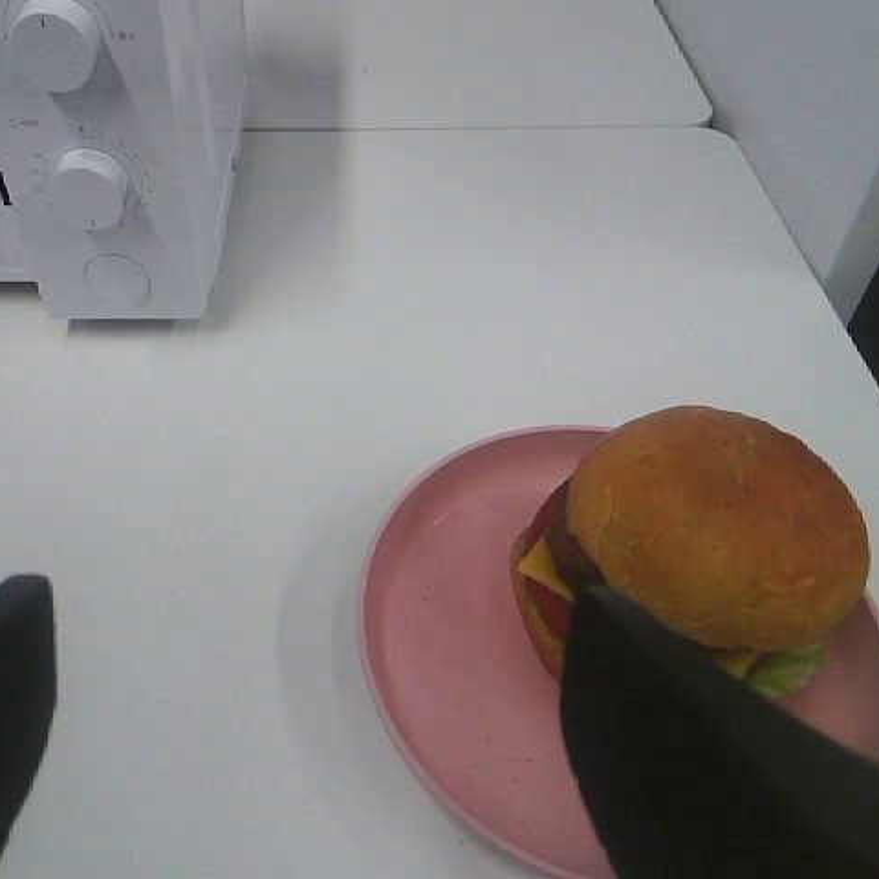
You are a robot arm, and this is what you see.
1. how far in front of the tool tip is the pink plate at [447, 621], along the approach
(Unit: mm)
227 mm more.
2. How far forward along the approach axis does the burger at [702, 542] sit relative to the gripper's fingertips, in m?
Something like 0.172 m.
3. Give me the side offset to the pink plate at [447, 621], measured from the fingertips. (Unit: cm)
It comes to 5.9 cm right.
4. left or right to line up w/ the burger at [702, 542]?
Right, no doubt.
